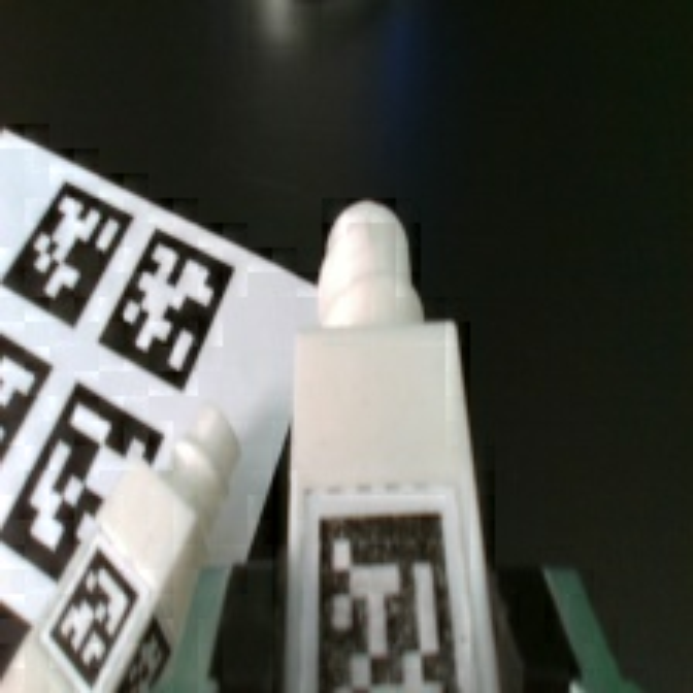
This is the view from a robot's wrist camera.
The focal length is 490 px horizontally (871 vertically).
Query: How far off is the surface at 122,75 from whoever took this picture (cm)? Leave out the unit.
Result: 30.5
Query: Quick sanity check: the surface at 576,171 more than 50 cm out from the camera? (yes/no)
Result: no
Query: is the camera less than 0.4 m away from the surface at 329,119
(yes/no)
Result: yes
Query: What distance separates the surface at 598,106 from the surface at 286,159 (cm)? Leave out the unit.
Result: 19.3
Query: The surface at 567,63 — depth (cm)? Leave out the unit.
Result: 31.9
